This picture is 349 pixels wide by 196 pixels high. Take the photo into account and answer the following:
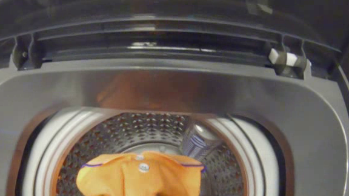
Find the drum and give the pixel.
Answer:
[160, 140]

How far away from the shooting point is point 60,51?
0.15m

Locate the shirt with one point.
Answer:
(135, 189)

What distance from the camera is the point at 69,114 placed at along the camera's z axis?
0.629 ft

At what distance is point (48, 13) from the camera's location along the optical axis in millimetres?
117

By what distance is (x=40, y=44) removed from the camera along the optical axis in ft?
0.46

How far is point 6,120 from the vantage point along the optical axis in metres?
0.14
